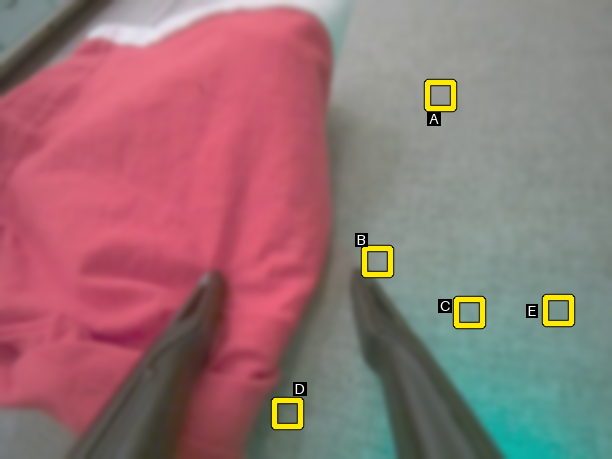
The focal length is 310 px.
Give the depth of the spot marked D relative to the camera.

3.4 inches.

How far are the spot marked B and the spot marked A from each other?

Estimated: 3.1 inches.

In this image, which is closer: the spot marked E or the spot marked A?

The spot marked E.

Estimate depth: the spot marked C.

Looks like 3.4 inches.

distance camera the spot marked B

4.0 inches from the camera.

